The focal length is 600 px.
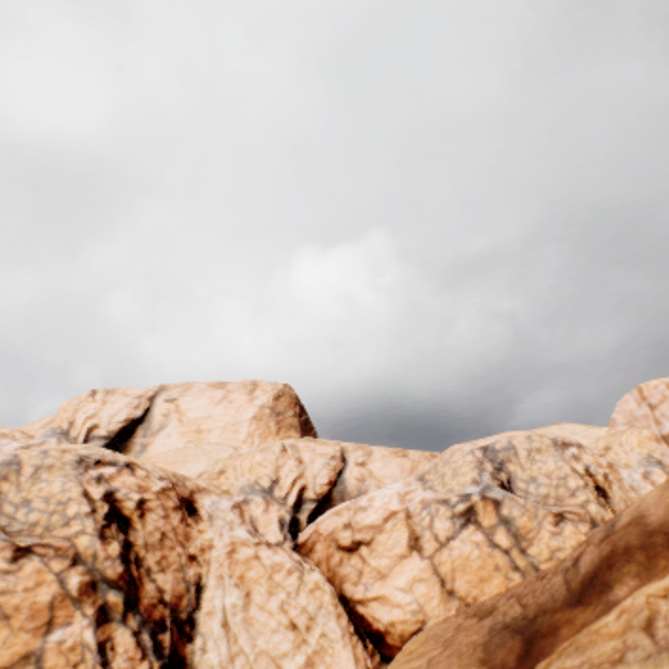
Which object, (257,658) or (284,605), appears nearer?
(257,658)

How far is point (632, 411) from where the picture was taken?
52139 millimetres

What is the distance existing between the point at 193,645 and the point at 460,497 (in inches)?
682

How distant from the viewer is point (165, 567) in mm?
28211

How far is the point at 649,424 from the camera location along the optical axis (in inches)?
1966

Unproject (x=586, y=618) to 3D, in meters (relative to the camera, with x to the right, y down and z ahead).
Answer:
(3.01, 3.43, 6.76)

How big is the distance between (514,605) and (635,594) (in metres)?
2.18

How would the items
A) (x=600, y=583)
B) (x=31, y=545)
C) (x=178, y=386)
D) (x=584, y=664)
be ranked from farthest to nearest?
(x=178, y=386), (x=31, y=545), (x=600, y=583), (x=584, y=664)

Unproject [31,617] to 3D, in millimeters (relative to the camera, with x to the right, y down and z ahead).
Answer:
(-11780, 11136, 22841)

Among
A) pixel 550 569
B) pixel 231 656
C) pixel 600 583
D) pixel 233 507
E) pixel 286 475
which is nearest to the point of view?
pixel 600 583

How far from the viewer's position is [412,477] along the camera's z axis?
40.5 metres

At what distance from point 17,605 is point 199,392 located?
169 feet

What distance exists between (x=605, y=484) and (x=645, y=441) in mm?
12988

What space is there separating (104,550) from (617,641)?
24.4 meters

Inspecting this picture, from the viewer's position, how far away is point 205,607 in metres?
28.4

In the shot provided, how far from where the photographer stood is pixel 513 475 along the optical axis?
3799cm

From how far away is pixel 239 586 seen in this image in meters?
30.1

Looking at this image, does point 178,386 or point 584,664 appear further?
point 178,386

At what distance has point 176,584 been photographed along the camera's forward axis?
92.8ft

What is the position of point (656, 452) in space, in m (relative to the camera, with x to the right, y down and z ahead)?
(26.81, 10.12, 48.43)

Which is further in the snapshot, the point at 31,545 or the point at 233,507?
the point at 233,507

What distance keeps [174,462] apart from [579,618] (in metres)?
38.9

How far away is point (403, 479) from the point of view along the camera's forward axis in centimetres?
4171
